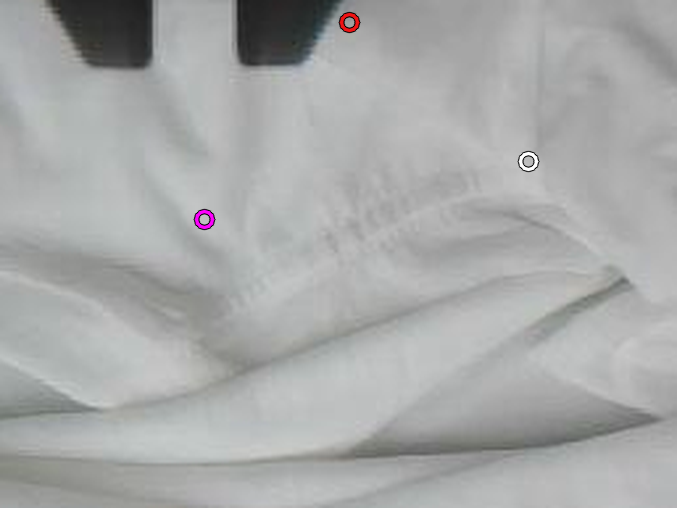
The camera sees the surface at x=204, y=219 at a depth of 0.27 metres.
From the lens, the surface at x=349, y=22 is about 0.26 metres away.
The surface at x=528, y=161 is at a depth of 0.28 metres.
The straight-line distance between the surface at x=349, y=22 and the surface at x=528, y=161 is 0.05 metres.
